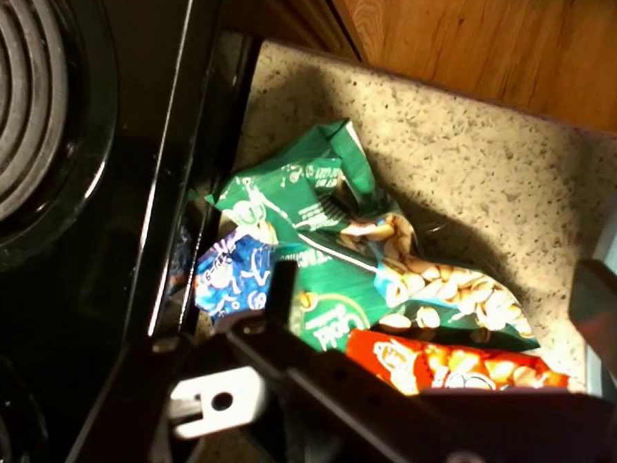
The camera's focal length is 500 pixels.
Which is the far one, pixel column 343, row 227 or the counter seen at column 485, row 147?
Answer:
The counter seen at column 485, row 147.
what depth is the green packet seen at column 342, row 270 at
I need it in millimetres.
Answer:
285 mm.
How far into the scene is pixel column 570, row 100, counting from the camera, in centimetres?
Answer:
103.8 cm.
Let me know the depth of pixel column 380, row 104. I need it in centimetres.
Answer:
31.4 cm.
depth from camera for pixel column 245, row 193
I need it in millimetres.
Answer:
272 mm.
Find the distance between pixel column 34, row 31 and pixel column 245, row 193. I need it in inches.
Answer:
5.5 in.
